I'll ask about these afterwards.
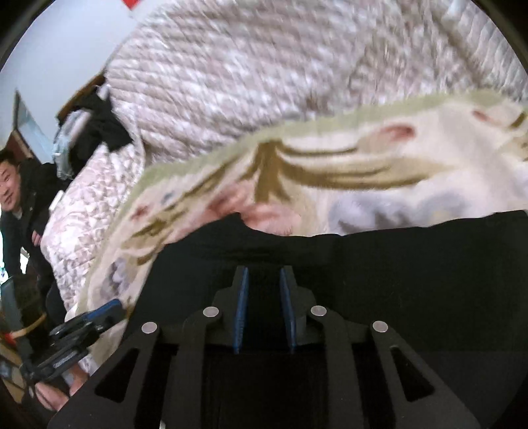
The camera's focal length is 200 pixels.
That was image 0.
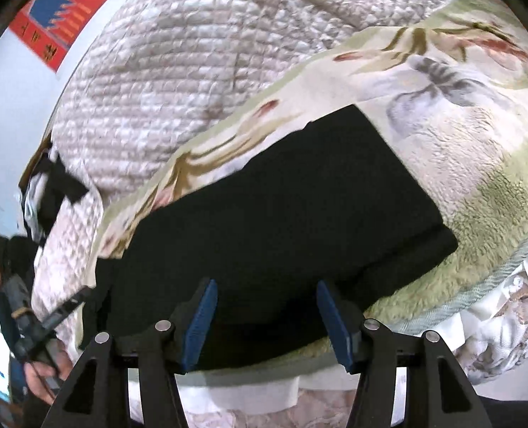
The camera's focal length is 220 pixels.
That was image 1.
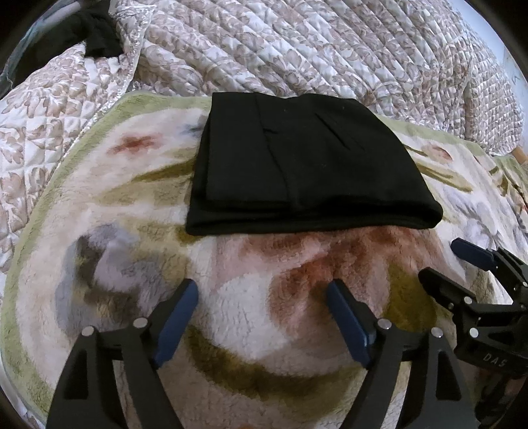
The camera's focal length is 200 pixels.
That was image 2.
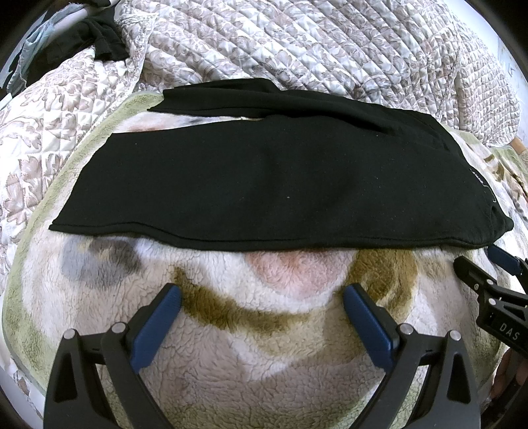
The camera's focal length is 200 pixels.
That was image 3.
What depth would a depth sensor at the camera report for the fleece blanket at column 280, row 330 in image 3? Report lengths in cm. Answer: 9.4
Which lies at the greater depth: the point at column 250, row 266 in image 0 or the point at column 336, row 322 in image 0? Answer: point at column 250, row 266 in image 0
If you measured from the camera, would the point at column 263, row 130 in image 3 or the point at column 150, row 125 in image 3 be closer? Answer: point at column 263, row 130 in image 3
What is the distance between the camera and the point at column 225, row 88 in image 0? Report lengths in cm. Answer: 36.2
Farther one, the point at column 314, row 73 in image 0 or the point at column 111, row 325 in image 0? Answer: point at column 314, row 73 in image 0
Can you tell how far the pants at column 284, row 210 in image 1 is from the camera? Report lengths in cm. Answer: 16.3
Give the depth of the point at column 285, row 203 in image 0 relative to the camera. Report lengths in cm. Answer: 22.8
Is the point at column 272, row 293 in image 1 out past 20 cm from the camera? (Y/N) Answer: N
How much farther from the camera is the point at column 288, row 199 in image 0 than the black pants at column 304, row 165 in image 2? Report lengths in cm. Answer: 9.0
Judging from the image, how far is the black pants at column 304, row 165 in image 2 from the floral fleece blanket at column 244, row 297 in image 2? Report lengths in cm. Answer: 9.8
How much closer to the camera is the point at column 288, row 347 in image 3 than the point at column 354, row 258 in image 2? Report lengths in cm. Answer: 3.4
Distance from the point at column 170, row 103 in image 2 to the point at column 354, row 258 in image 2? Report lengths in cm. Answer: 33.1
